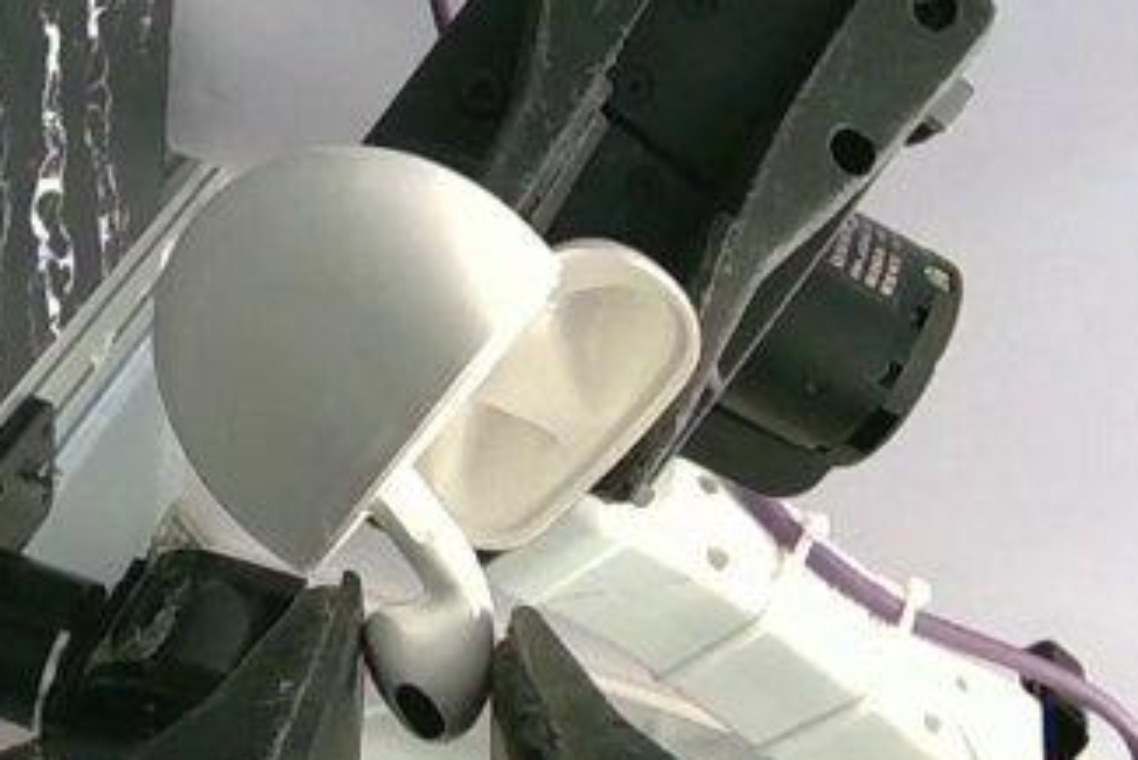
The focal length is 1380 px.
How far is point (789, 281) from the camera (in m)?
0.23
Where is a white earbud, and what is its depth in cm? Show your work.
Position in the image: (428, 646)
Edge pixels: (424, 736), (438, 502)
Size in the image = √((438 − 424)² + (736 − 502)²) = 234 px
Actual size ≈ 2.6 cm
Depth = focal length × actual size / size in the image = 1380 × 2.6 / 234 = 15.3 cm
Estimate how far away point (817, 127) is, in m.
0.20
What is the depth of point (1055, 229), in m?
0.59
